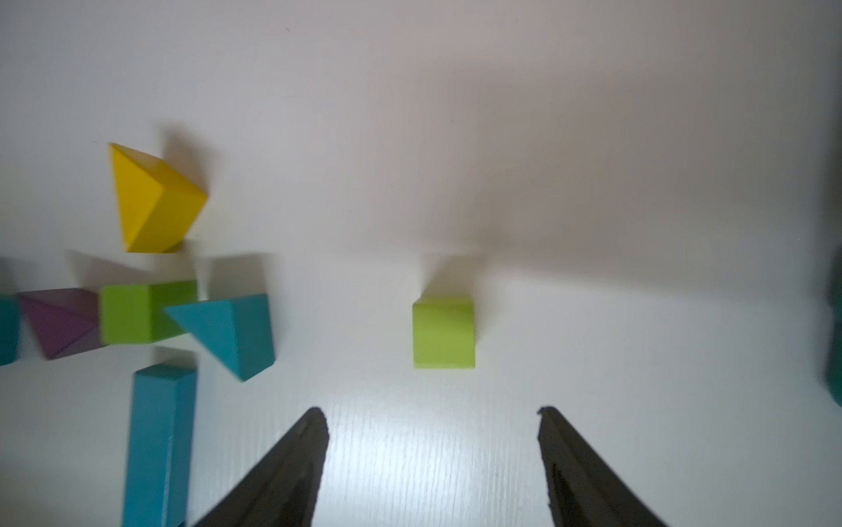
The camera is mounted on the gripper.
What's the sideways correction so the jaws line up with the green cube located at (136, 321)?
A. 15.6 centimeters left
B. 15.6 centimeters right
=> A.
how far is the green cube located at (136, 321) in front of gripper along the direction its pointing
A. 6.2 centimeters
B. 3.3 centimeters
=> A.
